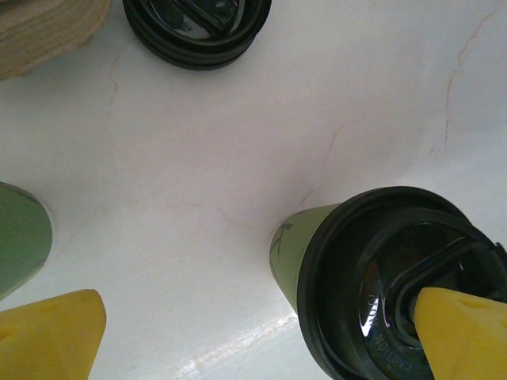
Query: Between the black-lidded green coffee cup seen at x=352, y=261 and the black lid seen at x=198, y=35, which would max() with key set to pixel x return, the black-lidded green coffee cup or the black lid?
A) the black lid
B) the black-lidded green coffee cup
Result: B)
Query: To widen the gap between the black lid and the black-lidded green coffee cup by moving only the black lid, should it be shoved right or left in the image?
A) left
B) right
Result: A)
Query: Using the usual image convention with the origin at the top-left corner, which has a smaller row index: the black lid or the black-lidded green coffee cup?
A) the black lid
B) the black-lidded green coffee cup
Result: A)
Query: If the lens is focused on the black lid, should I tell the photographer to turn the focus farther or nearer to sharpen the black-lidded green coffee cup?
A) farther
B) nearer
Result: B)
